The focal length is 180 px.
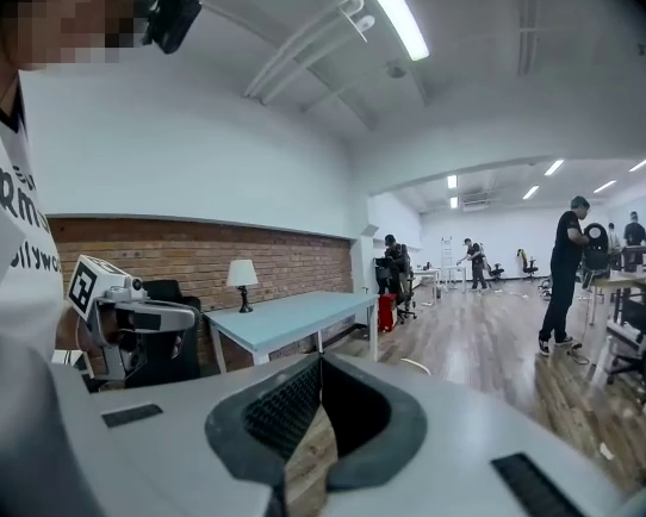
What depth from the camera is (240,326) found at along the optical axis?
85.2cm

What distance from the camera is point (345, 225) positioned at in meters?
2.456

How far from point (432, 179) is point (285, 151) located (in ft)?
6.399

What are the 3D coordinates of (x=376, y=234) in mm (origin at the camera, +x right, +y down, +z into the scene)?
(1014, -471, 3360)

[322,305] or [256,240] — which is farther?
[256,240]

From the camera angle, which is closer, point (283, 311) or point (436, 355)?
point (283, 311)

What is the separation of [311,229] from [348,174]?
133.0 cm

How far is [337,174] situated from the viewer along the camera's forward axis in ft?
7.984

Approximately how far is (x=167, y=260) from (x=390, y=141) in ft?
9.930

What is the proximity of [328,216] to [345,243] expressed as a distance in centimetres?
63.0

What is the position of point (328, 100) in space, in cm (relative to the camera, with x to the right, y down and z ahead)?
(6.5, -197.8, 185.0)

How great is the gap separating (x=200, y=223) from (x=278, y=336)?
3.482ft

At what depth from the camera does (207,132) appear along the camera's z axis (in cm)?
113.2

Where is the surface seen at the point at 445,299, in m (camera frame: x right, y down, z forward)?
(3.048, 1.010, 3.929)

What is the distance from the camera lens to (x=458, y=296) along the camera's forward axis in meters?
4.087

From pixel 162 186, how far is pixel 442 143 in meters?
3.001

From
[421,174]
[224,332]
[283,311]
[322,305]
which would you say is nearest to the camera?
[224,332]

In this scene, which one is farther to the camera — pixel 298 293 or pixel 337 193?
pixel 337 193

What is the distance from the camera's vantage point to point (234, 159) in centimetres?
131.2

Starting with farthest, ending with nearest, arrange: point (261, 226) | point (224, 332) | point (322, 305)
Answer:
point (261, 226)
point (322, 305)
point (224, 332)

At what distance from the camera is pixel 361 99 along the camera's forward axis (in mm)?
2008

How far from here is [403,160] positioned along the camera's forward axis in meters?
2.262

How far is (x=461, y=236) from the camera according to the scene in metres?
5.675
